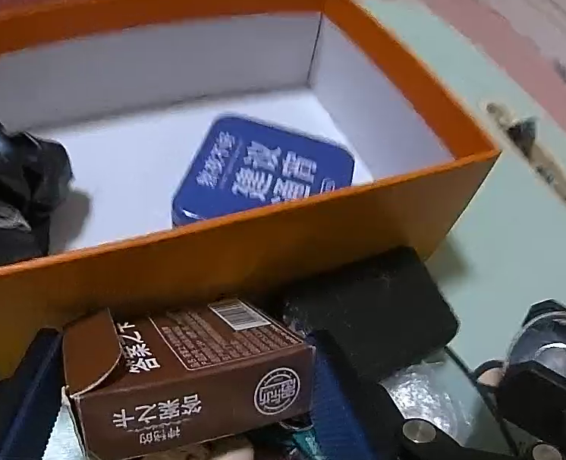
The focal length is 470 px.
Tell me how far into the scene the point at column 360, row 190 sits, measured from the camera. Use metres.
0.126 metres
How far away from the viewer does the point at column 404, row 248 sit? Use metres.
0.169 metres
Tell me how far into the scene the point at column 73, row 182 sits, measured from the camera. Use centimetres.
18.9 centimetres
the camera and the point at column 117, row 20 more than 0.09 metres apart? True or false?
true
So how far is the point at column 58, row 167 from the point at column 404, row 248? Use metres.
0.132 metres
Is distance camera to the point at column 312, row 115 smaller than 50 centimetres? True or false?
true
